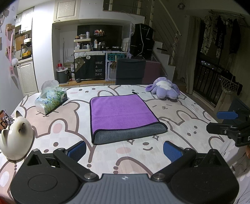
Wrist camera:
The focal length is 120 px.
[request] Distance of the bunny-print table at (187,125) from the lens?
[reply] Approx. 0.512 meters
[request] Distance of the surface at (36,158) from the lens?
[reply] Approx. 0.075 meters
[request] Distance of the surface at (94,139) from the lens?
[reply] Approx. 0.378 meters
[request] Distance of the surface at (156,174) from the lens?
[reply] Approx. 0.060 meters
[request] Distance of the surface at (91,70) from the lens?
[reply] Approx. 2.118 meters
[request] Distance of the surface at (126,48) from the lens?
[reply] Approx. 2.034 meters
